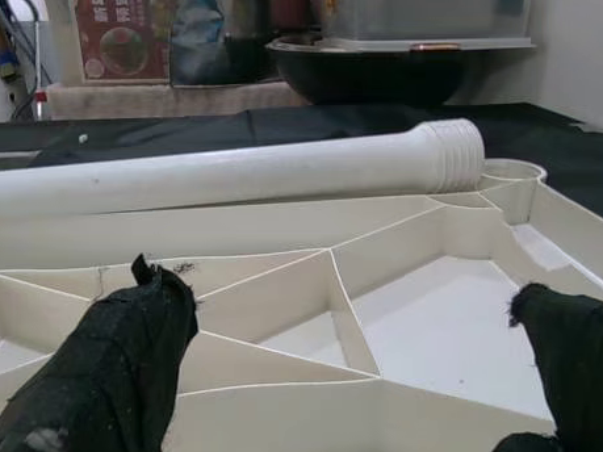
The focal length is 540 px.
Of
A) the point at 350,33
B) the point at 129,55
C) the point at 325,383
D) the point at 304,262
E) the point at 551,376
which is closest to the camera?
the point at 551,376

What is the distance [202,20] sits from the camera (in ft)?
3.430

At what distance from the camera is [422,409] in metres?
0.178

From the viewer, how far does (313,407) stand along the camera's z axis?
0.181 m

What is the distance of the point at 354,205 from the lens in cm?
35.7

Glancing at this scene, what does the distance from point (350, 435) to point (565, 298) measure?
0.114m

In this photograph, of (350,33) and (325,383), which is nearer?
(325,383)

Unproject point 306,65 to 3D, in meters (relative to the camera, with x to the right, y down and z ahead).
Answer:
(0.008, -0.241, 0.809)

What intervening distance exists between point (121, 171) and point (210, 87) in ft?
2.548

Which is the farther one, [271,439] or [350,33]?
[350,33]

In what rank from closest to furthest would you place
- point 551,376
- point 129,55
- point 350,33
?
point 551,376 < point 350,33 < point 129,55

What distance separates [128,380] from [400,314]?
8.43 inches

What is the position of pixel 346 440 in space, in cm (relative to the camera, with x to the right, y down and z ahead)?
(1.5, 7.4, 18.4)

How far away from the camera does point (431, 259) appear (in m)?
0.328

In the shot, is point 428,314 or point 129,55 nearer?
point 428,314

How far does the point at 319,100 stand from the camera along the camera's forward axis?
2.779ft

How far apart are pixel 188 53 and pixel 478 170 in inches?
32.56

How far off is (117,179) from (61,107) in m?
0.821

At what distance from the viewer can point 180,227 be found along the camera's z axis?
34.5 cm

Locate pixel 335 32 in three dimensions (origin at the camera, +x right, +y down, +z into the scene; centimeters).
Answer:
(5.3, -29.8, 82.6)

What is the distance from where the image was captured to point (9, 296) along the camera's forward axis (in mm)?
265

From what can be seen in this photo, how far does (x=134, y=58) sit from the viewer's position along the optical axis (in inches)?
42.35

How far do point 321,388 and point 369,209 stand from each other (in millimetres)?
193
